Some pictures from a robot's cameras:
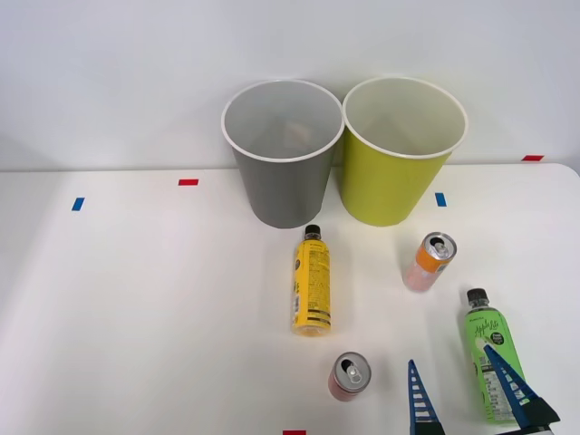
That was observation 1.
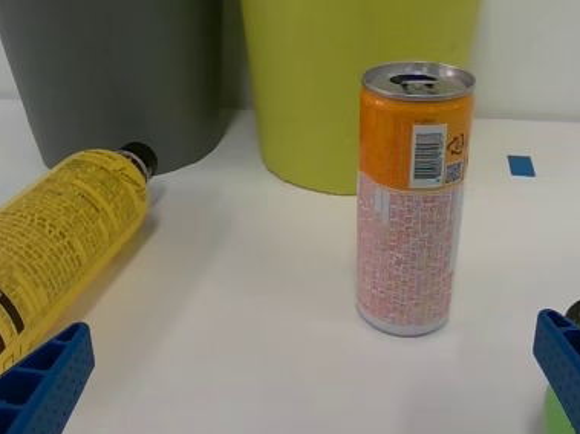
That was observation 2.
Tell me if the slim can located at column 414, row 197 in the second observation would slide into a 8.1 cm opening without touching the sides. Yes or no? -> Yes.
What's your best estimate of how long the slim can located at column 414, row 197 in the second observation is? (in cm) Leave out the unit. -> 13.9
